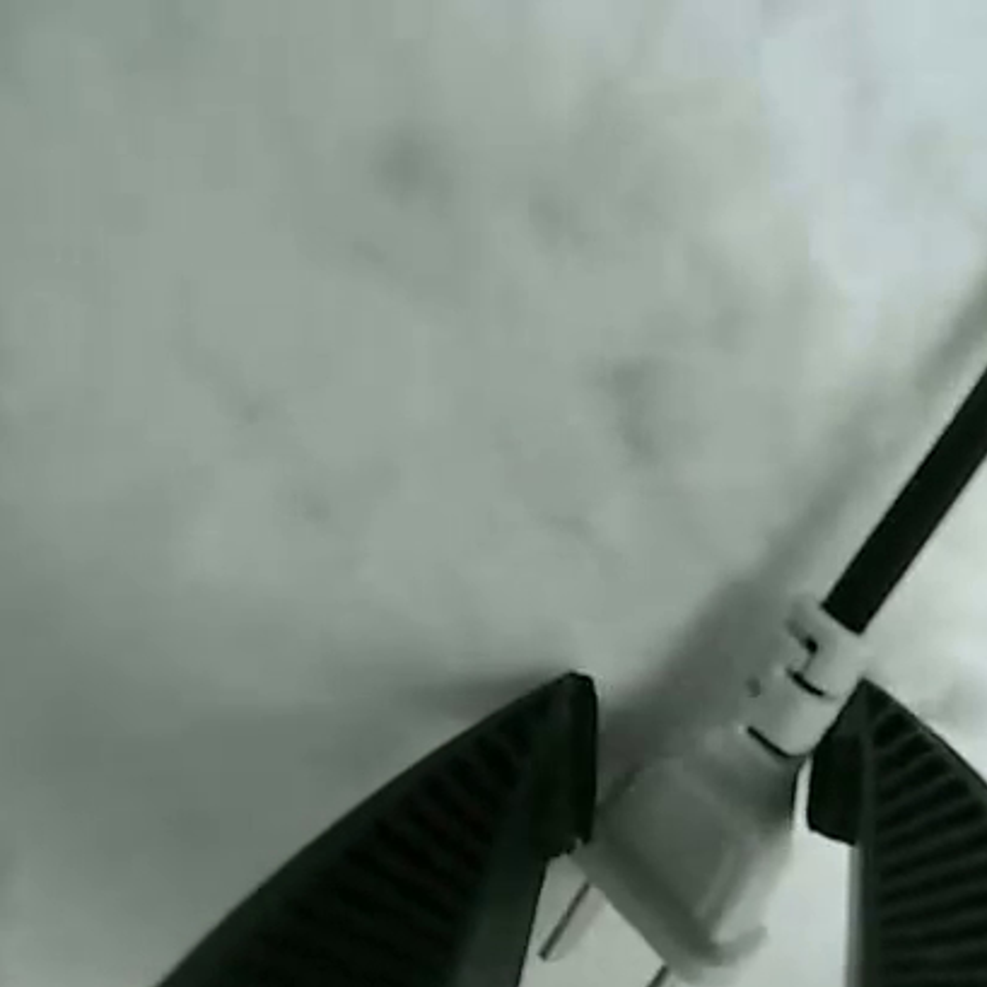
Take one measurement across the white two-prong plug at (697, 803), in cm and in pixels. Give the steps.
True size ≈ 1.9 cm
Opposite edges: (653, 763), (778, 877)
Size in pixels = √((778 − 653)² + (877 − 763)²) = 169 px
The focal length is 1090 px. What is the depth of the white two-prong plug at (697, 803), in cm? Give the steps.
Distance = focal length × true size ÷ size in pixels = 1090 × 1.9 ÷ 169 = 12.3 cm
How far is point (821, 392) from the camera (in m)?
0.106
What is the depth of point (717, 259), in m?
0.100
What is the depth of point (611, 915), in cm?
14.0
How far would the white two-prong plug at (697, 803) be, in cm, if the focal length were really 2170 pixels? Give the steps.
Distance = focal length × true size ÷ size in pixels = 2170 × 1.9 ÷ 169 = 24.4 cm
